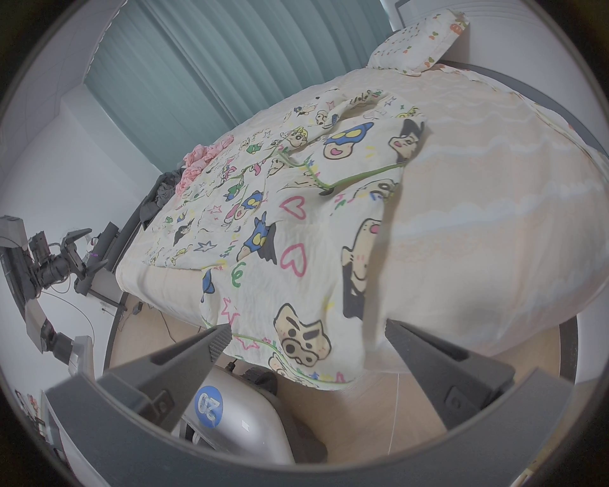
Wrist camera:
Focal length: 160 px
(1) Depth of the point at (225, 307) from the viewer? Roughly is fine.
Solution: ~6 inches.
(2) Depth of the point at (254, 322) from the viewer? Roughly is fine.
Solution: ~5 inches.
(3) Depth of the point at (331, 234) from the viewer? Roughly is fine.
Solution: ~4 inches.
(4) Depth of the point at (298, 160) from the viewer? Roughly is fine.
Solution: ~8 inches.
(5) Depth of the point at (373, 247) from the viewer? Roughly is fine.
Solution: ~4 inches.
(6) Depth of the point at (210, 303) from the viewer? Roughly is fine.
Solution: ~6 inches.
